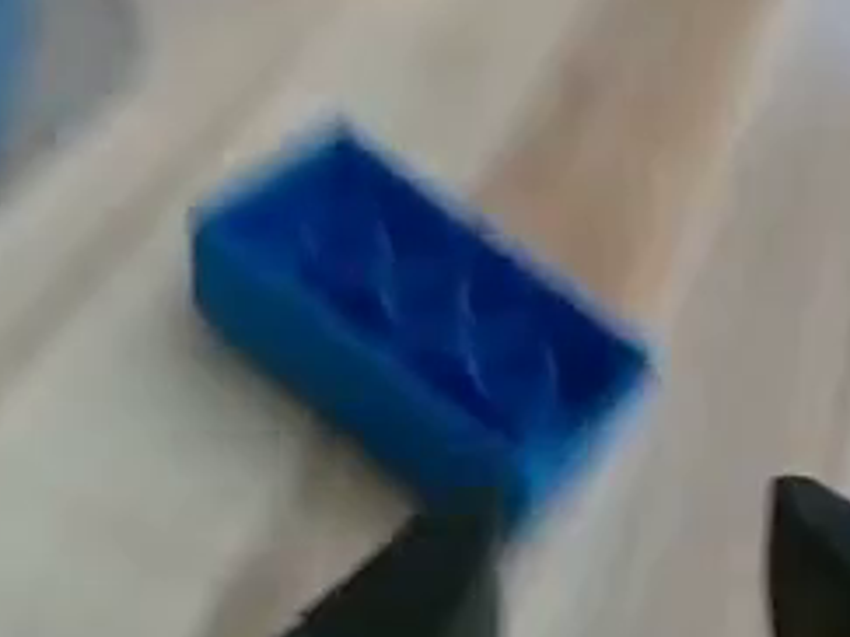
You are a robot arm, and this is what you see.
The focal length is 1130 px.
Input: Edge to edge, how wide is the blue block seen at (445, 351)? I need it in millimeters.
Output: Something like 36 mm.
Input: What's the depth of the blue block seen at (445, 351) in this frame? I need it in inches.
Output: 6.1 in or so.
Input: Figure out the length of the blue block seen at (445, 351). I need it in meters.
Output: 0.062 m.
